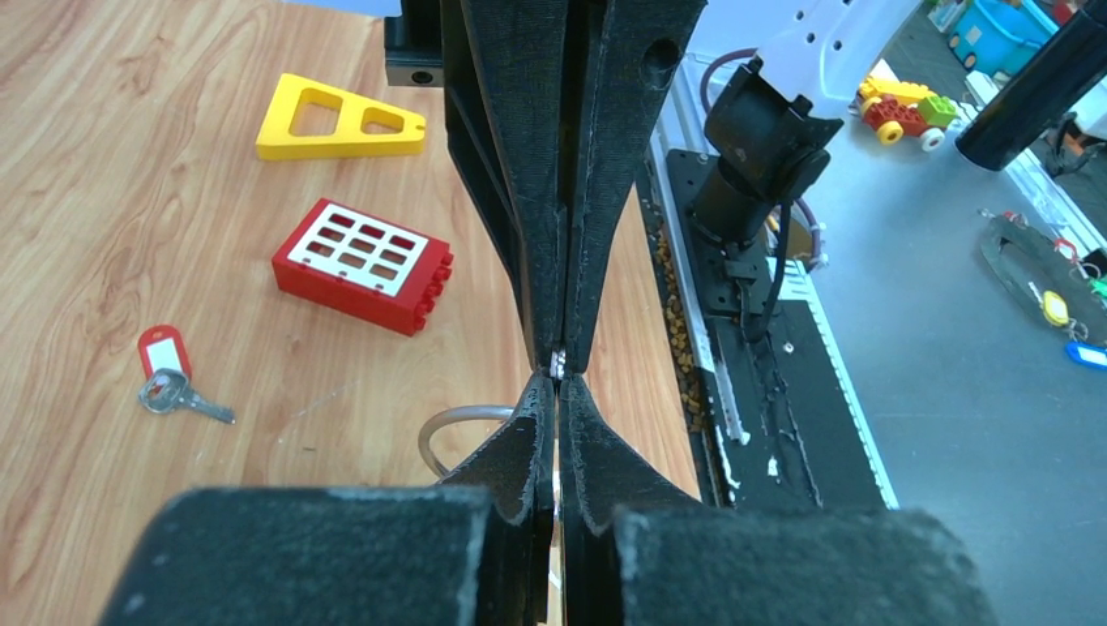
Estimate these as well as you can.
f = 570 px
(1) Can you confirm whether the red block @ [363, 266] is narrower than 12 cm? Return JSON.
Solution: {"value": true}
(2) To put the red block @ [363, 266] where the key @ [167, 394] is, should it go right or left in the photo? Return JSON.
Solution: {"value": "left"}
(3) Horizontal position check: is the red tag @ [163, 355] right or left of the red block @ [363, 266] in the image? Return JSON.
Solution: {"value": "left"}
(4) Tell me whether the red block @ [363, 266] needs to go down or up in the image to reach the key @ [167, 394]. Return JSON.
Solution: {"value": "down"}
